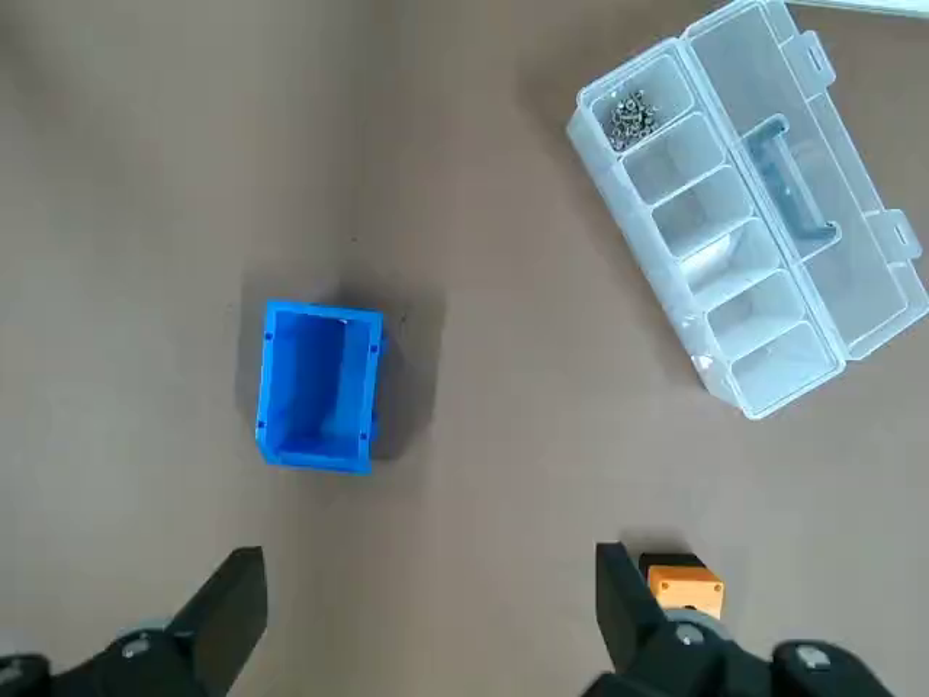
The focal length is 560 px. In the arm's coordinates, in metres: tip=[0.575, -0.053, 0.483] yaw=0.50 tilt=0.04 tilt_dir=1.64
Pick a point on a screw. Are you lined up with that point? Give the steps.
Screw: at (815, 657)
Spot straight below the gripper: (453, 366)
Offset right in the picture ≈ 0.063 m
Offset up in the picture ≈ 0.011 m (measured in the arm's xy plane; from this camera angle, the point appears below the landing spot)
Picture right, in the arm's axes = (cos(yaw), sin(yaw)) = (cos(0.50), sin(0.50)) = (0.878, 0.479)
Picture up, in the arm's axes = (-sin(yaw), cos(yaw)) = (-0.479, 0.878)
Move = offset right * picture right + offset up * picture up = 0.063 * (0.878, 0.479) + 0.011 * (-0.479, 0.878) = (0.050, 0.040) m
Target = tip + move = (0.575, -0.053) + (0.050, 0.040) = (0.625, -0.013) m
Length of the move = sqrt(0.050^2 + 0.040^2) = 0.064 m
Lined up (within 0.02 m)? 0.064 >= 0.02, so no
